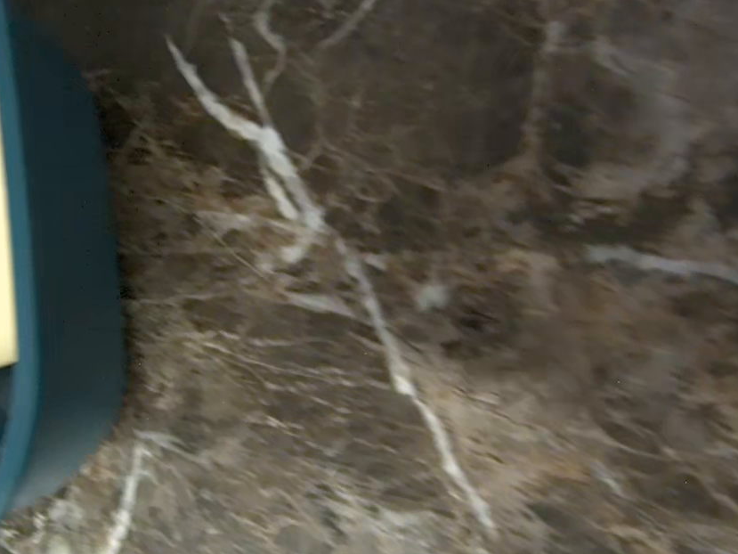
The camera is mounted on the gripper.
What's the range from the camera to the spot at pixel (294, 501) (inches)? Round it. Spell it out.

Seven inches.

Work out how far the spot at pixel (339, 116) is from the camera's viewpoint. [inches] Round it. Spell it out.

Seven inches.

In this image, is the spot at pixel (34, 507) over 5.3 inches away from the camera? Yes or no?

Yes.

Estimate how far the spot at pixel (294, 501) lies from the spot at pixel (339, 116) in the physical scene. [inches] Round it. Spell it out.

Four inches.

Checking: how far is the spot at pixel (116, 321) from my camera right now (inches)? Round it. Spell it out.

Seven inches.

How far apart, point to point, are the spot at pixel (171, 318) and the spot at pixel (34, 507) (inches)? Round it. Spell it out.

Three inches.

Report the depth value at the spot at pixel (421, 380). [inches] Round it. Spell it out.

Seven inches.

